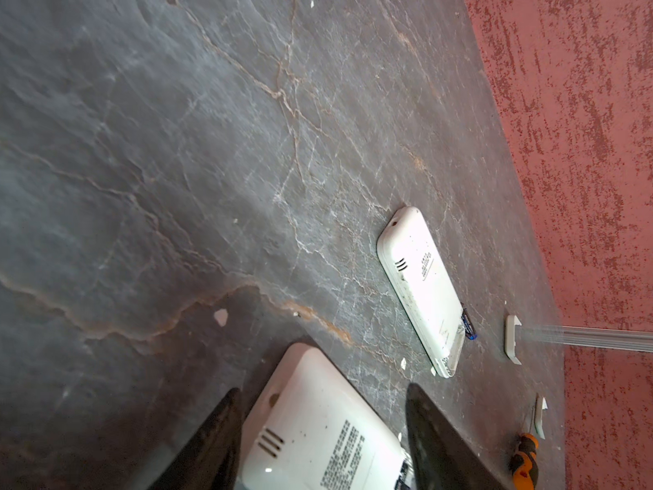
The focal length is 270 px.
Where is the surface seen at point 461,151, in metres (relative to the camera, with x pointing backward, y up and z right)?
(-0.340, 0.108, 0.167)

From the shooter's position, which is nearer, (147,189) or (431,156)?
(147,189)

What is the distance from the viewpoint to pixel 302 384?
0.398 ft

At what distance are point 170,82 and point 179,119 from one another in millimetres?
14

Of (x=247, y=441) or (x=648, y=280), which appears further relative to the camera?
(x=648, y=280)

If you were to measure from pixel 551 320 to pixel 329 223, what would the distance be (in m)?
0.722

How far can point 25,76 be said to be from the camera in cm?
7.9

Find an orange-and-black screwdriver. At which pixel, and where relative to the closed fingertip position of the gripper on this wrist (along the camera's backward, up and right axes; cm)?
(524, 458), offset (-24.4, -19.2, 24.3)

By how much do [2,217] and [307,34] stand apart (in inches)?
6.47

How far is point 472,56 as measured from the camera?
42.0cm

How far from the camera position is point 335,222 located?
166mm

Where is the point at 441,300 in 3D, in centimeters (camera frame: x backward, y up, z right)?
(-21.8, -4.1, 9.0)

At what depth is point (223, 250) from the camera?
116 millimetres

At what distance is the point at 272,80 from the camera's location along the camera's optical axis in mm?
144

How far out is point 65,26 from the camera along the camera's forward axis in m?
0.087

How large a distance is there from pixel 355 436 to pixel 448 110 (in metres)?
0.325

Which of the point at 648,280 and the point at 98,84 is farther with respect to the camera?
the point at 648,280

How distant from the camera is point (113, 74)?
0.310 ft
